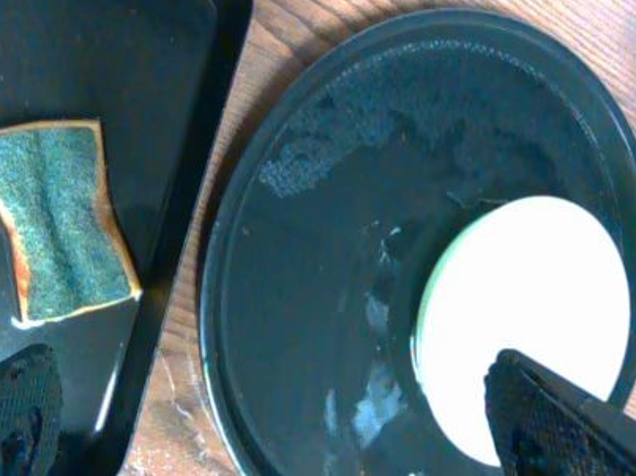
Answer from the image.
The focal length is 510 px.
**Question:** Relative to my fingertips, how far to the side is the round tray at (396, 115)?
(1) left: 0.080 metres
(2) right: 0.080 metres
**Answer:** (2)

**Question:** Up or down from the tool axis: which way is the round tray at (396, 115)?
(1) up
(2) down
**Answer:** (2)

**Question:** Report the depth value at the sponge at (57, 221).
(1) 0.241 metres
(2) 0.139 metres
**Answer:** (1)

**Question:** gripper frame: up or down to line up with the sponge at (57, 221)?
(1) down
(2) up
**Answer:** (1)

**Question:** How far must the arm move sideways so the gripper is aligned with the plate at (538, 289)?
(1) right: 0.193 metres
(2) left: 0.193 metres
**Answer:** (1)

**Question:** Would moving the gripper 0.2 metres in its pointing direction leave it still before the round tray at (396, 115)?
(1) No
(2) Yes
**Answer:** (2)

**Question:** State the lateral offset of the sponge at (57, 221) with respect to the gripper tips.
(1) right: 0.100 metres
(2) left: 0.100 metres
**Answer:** (2)

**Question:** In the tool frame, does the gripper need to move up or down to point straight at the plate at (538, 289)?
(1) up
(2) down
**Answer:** (2)

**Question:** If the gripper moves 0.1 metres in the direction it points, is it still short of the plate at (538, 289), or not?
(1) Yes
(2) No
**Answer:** (1)

